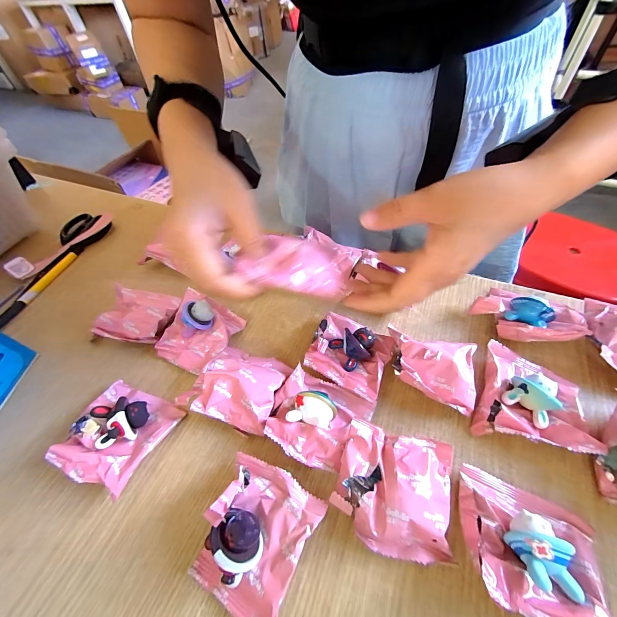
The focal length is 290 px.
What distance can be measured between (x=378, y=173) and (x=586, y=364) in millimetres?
274

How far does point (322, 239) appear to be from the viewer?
32.9 cm

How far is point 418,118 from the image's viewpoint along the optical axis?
0.290m

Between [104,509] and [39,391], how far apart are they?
145 mm

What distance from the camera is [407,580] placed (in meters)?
0.183

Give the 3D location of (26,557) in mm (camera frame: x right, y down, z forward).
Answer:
(-192, 170, 204)

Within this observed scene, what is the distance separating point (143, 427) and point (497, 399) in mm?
281

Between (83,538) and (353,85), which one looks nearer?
(83,538)

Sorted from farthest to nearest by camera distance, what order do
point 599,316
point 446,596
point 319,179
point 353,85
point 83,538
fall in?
1. point 319,179
2. point 353,85
3. point 599,316
4. point 83,538
5. point 446,596

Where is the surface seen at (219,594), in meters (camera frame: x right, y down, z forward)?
(-0.054, 0.174, 0.182)

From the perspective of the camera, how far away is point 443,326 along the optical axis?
0.288 metres

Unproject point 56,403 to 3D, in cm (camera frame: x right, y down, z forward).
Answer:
(-23.2, 8.7, 27.2)

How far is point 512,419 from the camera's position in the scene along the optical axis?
216mm

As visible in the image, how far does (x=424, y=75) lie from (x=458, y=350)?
0.838 ft

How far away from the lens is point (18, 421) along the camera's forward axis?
0.267m

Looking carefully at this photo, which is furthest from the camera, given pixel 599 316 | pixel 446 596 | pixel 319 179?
pixel 319 179

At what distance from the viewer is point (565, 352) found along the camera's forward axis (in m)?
0.263

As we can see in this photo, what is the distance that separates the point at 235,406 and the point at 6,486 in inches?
7.39

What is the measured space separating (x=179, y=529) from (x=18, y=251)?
0.436m

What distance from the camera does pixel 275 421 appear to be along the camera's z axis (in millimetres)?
221

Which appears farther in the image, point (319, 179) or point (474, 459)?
point (319, 179)

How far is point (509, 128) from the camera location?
11.97 inches

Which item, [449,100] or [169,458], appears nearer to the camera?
[169,458]
